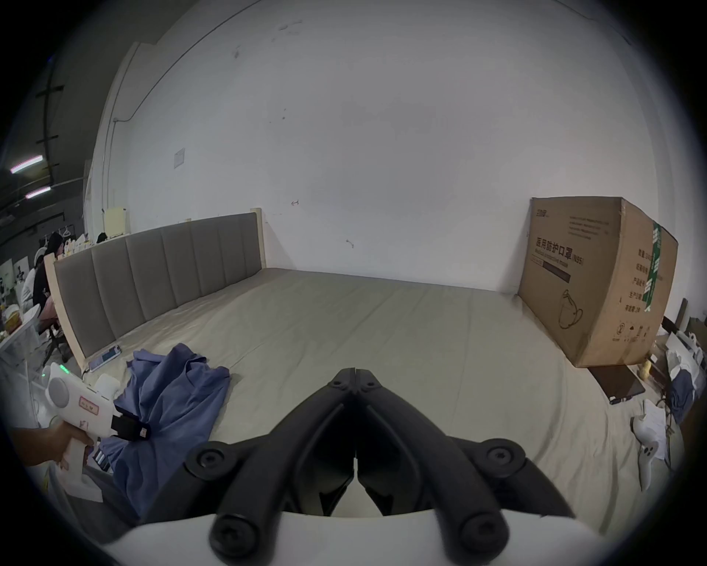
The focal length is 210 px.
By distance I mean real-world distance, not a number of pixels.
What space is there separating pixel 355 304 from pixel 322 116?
3.270ft

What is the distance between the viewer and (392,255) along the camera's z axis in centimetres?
104.8

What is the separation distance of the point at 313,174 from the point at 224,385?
1047mm

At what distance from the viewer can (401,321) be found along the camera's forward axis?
2.142 ft

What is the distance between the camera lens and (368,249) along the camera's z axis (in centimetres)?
107.6

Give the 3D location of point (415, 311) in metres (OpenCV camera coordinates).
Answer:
(0.224, 0.101, 0.721)

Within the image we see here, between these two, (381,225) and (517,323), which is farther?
(381,225)

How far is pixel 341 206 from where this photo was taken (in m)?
1.041

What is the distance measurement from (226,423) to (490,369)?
59.2 cm

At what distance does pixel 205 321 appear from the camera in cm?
61.8

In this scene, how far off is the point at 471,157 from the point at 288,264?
1.171 meters

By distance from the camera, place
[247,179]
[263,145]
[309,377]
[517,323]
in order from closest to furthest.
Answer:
[309,377]
[517,323]
[263,145]
[247,179]

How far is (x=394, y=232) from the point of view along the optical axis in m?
1.005

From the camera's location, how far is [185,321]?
60.6cm

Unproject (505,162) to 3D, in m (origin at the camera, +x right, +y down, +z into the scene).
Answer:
(0.722, -0.573, 0.709)

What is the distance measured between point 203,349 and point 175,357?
0.315 ft

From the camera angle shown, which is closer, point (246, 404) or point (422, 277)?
point (246, 404)

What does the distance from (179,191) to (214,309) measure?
1568mm

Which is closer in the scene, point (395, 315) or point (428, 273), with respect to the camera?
point (395, 315)

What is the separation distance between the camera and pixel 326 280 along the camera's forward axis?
103.6cm

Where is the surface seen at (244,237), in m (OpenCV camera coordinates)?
(-0.621, -0.260, 1.078)

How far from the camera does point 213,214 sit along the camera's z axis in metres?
1.322

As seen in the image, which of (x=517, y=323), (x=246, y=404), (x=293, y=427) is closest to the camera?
(x=293, y=427)
